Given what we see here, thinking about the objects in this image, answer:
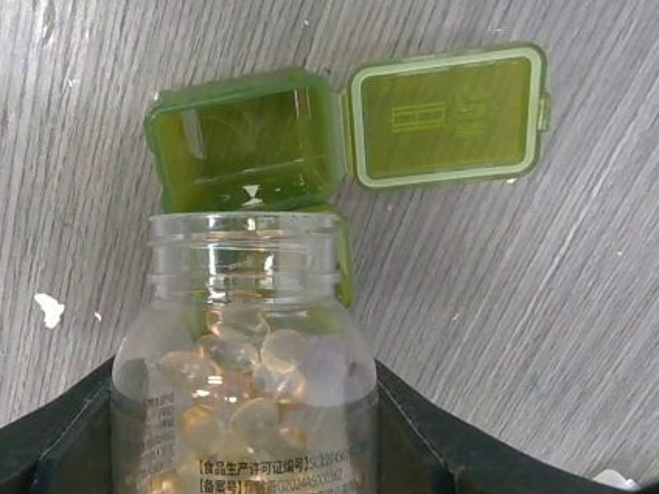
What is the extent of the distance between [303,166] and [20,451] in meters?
0.086

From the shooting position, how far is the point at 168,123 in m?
0.124

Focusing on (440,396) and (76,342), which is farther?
(440,396)

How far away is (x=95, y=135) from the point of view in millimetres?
140

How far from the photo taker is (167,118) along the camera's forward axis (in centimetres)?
12.3

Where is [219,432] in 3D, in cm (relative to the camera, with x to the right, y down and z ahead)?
(-1.7, 2.9, 9.4)

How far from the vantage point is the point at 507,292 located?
195 millimetres

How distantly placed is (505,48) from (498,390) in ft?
0.401

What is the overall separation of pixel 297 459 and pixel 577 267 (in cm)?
13.3

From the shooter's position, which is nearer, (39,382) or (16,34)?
(16,34)

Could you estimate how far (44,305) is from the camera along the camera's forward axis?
0.504 ft

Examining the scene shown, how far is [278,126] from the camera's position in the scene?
0.135 meters

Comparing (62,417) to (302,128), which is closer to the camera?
(62,417)

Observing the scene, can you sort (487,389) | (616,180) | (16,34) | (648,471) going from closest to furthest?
(16,34), (616,180), (487,389), (648,471)

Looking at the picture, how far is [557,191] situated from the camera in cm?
18.4

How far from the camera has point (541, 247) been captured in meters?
0.191

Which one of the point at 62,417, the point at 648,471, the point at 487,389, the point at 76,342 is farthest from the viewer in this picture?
the point at 648,471

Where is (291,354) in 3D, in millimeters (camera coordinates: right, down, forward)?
(-6, 18, 101)

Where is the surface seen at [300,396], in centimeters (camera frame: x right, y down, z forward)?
(-0.5, 2.5, 9.9)

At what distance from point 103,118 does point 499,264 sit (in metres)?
0.120

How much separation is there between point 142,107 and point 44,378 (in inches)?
3.21

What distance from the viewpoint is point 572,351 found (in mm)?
214

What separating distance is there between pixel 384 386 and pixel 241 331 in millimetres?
32
